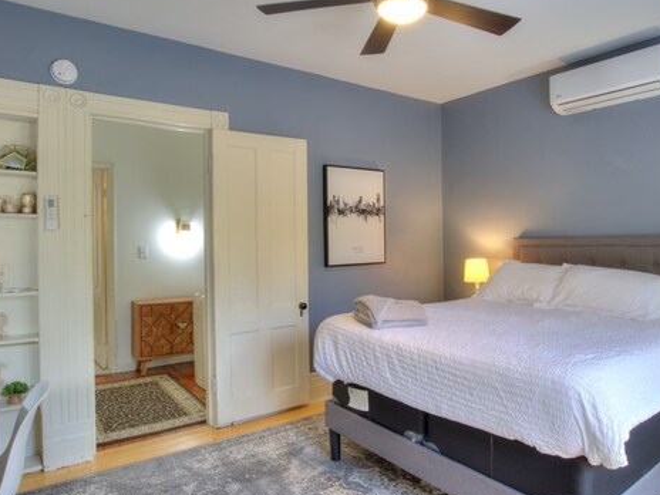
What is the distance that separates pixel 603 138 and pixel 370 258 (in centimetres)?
207

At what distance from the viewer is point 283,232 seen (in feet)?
11.8

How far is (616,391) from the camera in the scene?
1.68m

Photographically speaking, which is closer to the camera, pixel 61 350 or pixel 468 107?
pixel 61 350

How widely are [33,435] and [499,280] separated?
3.28m

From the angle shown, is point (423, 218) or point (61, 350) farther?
point (423, 218)

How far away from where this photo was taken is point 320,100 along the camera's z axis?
12.8 feet

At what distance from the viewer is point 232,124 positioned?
136 inches

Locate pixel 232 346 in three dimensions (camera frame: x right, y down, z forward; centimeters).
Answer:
(-69, 70, 338)

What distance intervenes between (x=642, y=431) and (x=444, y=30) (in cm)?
249

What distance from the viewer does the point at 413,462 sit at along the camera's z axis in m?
2.27

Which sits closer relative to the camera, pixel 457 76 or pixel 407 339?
pixel 407 339

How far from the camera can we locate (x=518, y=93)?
13.4 ft

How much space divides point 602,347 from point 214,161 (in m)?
2.57

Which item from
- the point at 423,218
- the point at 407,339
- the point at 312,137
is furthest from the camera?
the point at 423,218

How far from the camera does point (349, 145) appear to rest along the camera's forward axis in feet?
13.5

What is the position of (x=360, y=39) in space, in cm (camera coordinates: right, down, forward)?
(21, -143, 319)

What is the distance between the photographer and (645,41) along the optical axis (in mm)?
3229

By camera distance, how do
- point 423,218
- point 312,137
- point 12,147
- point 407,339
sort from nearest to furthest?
point 407,339
point 12,147
point 312,137
point 423,218

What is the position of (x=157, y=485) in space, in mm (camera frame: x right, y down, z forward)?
(-925, 1277, 2561)

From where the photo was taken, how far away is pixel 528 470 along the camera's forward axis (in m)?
1.81

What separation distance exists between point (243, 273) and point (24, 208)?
1.40 m

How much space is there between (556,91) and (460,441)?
280 centimetres
